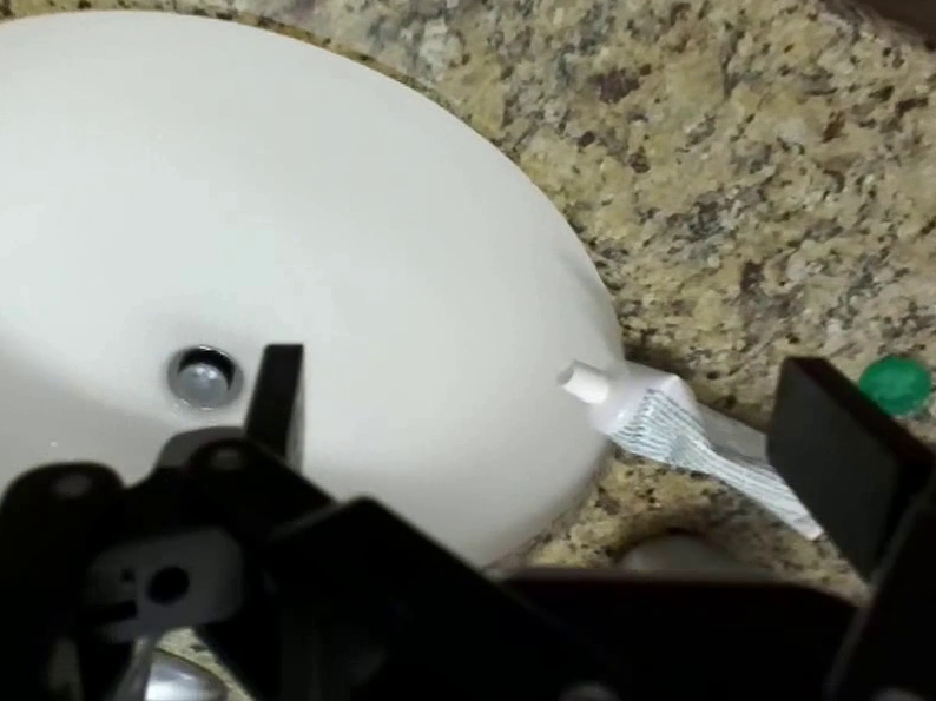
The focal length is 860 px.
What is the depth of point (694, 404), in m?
0.410
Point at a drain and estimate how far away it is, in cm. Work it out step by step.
Pixel: (202, 366)
Opposite edges: (167, 377), (241, 377)
Apparent span = 241 - 167 = 74 px
Actual span ≈ 3.9 cm
Distance = focal length · actual span / apparent span = 860 · 3.9 / 74 = 45.3 cm
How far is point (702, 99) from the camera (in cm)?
36.0
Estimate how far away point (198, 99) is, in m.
0.371
